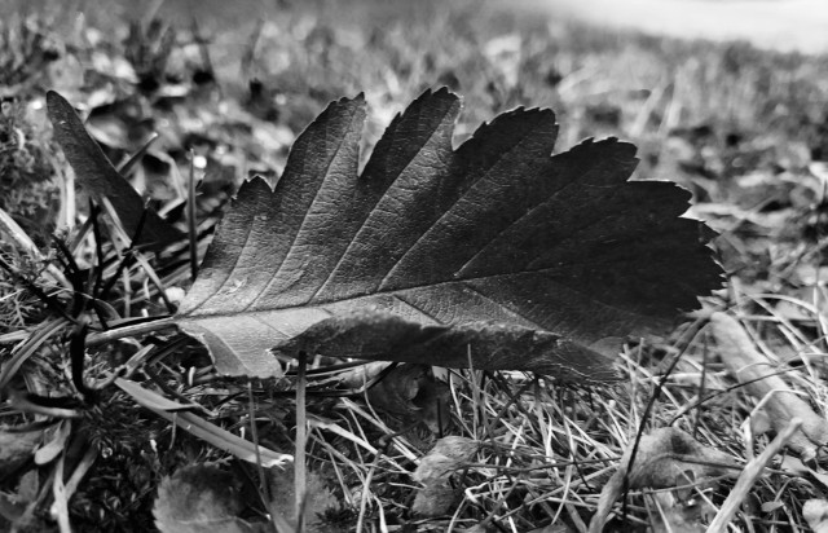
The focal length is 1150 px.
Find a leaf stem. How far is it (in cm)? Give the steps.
Location: (130, 330)
Edges: (87, 340), (175, 320)
Size in the image = sqrt((175 - 87)^2 + (340 - 320)^2) = 90 px
Actual size ≈ 1.5 cm
Depth = focal length * actual size / size in the image = 1150 * 1.5 / 90 = 19.2 cm
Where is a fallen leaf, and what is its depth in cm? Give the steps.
Location: (448, 249)
Edges: (203, 264), (708, 233)
Size in the image = sqrt((708 - 203)^2 + (264 - 233)^2) = 506 px
Actual size ≈ 8.5 cm
Depth = focal length * actual size / size in the image = 1150 * 8.5 / 506 = 19.3 cm
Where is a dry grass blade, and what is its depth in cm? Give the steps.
Location: (203, 427)
Edges: (115, 383), (280, 465)
Size in the image = sqrt((280 - 115)^2 + (465 - 383)^2) = 184 px
Actual size ≈ 2.8 cm
Depth = focal length * actual size / size in the image = 1150 * 2.8 / 184 = 17.5 cm
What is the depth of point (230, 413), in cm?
18.4
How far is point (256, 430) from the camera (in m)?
0.183
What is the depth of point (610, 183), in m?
0.192
